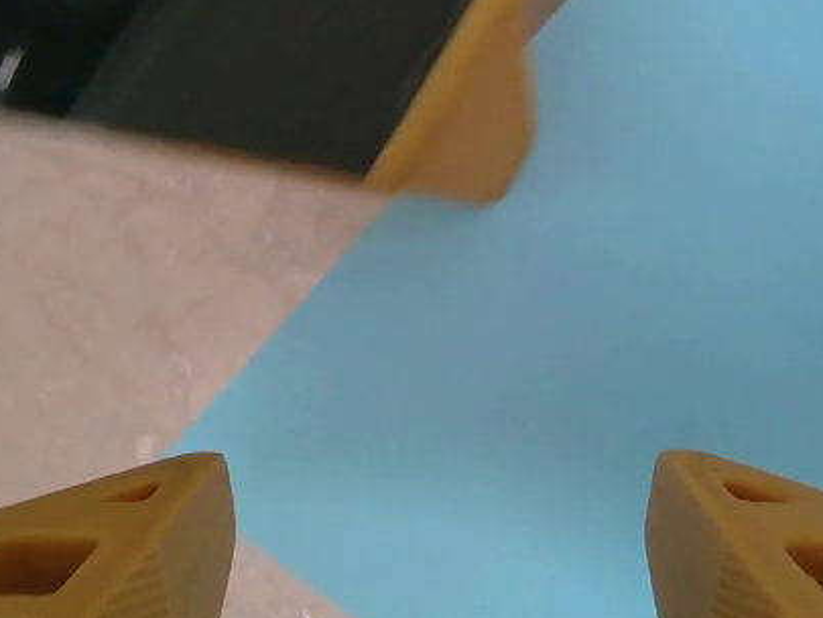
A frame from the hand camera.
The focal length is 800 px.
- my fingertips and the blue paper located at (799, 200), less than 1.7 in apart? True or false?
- False.
